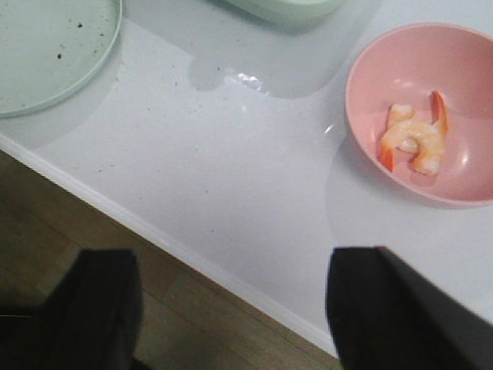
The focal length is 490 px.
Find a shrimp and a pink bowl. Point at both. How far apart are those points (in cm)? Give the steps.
Shrimp: at (429, 136), depth ~ 35.3 cm
Pink bowl: at (491, 92), depth ~ 35.6 cm
Offset in the image plane ~ 5.6 cm
Depth offset = 35.6 - 35.3 = 0.3 cm
Total distance = sqrt(offset in the image plane**2 + depth offset**2) = sqrt(5.6**2 + 0.3**2) = 5.6 cm
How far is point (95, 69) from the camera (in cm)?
37.5
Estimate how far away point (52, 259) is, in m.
1.144
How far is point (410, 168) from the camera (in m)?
0.356
